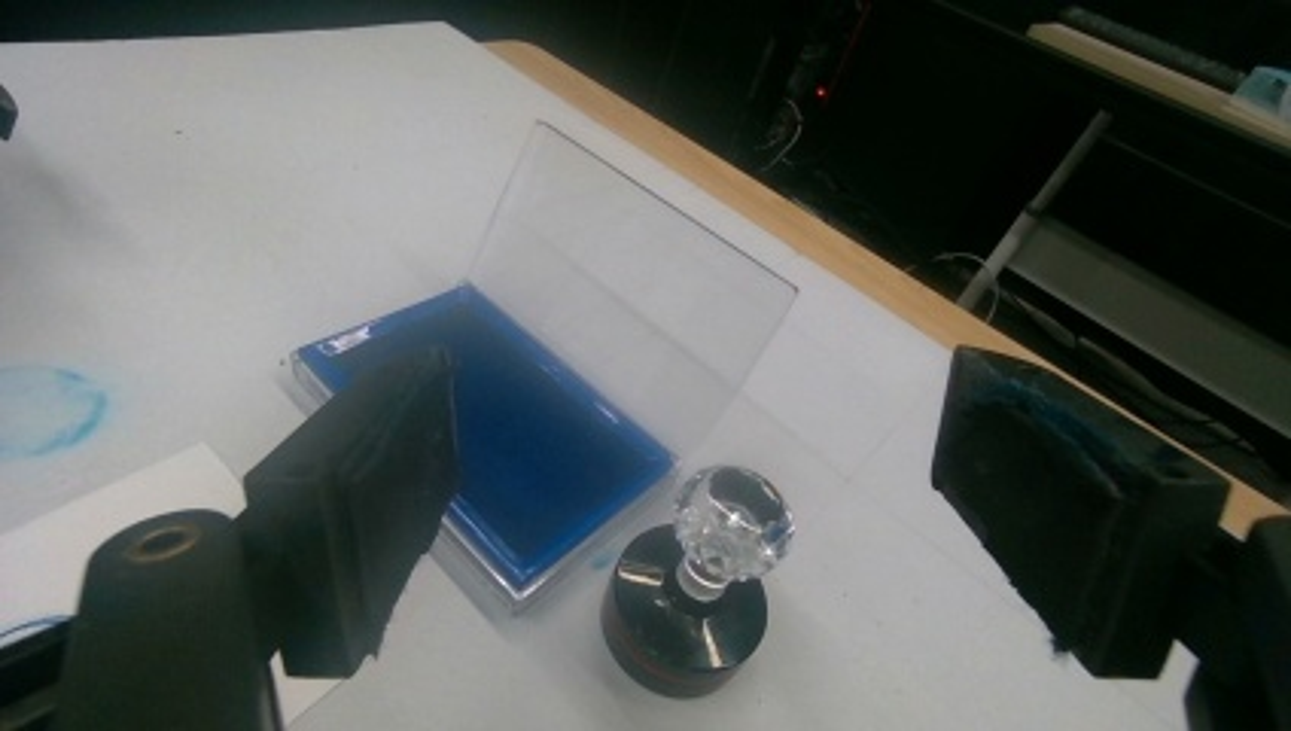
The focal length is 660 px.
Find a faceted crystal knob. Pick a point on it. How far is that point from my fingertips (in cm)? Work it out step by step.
Where the fingertips would meet: at (696, 403), depth ≈ 11.2 cm
Faceted crystal knob: at (732, 525), depth ≈ 17.9 cm
Forward = object depth - fingertip depth = 17.9 - 11.2 = 6.7 cm
Right of the fingertips ≈ 1.5 cm
Down from the fingertips ≈ 3.7 cm
Total distance = sqrt(forward^2 + right^2 + down^2) = sqrt(6.7^2 + 1.5^2 + 3.7^2) = 7.8 cm
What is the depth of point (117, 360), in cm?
25.2
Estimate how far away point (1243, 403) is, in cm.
138.8
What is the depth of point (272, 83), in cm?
43.5
